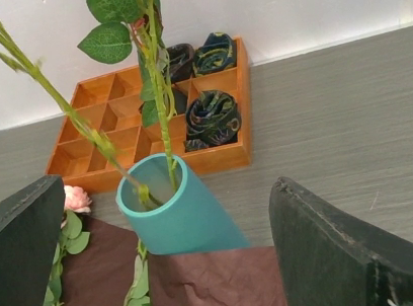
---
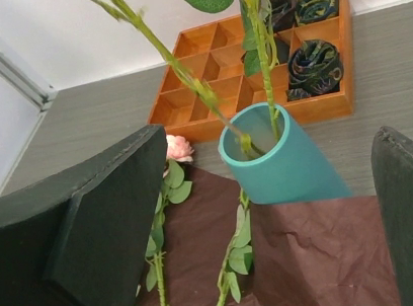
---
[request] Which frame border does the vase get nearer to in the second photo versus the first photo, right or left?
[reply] right
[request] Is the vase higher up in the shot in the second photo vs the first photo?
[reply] yes
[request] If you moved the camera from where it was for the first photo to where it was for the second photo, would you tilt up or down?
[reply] down
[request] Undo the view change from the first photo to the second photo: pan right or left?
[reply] right
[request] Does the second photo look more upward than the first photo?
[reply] no
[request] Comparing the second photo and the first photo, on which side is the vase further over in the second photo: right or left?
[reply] right
